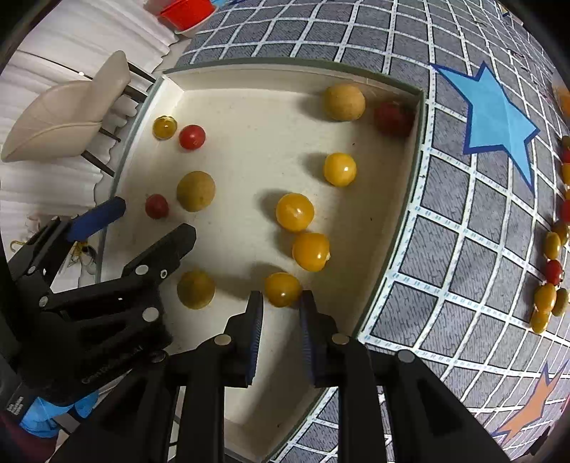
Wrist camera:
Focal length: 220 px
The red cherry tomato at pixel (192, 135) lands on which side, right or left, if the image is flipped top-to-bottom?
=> left
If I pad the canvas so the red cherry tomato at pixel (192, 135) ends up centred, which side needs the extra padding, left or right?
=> left
